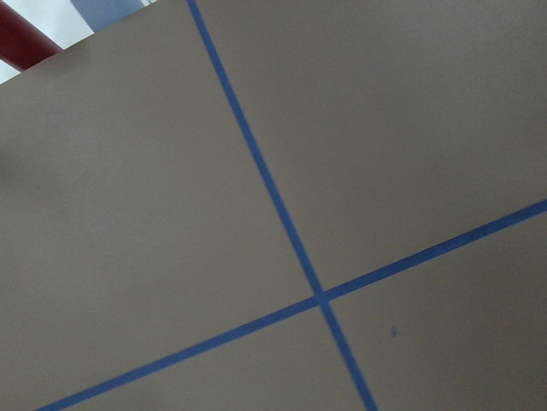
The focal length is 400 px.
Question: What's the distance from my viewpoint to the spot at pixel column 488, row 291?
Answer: 0.356 metres

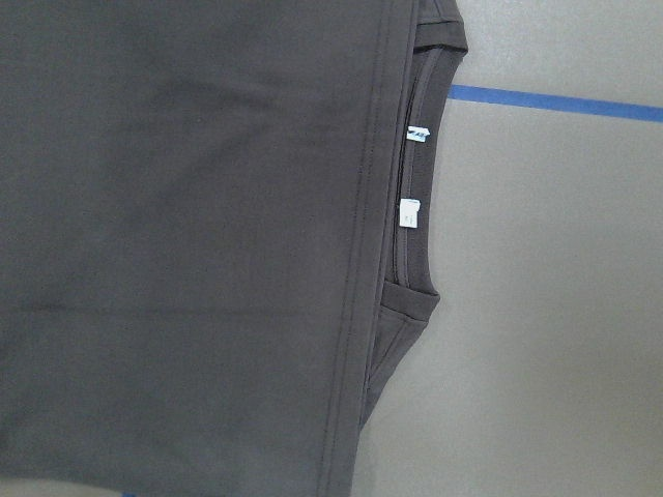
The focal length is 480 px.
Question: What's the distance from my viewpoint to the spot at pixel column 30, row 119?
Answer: 0.324 metres

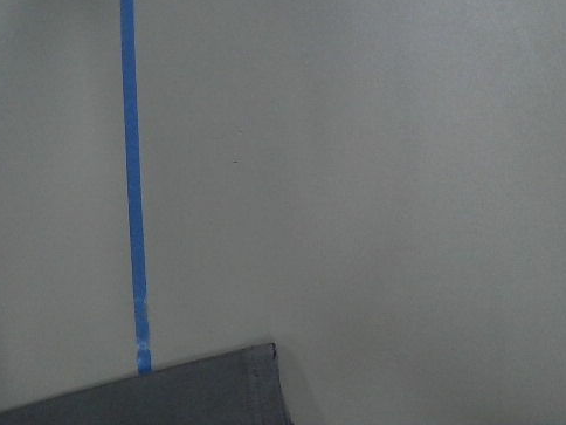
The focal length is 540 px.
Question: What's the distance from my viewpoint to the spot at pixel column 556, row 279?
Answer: 0.337 metres

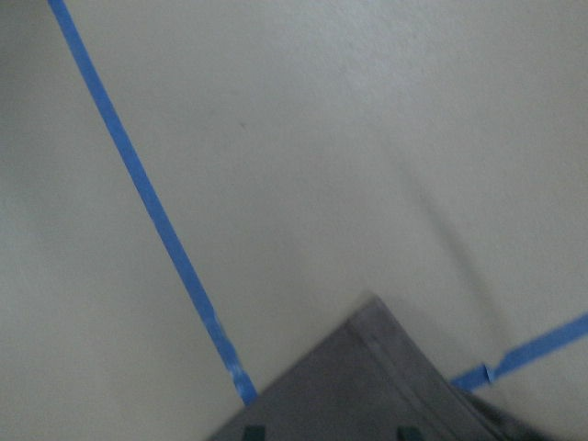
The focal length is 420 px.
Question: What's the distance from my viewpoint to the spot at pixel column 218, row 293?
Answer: 0.257 metres

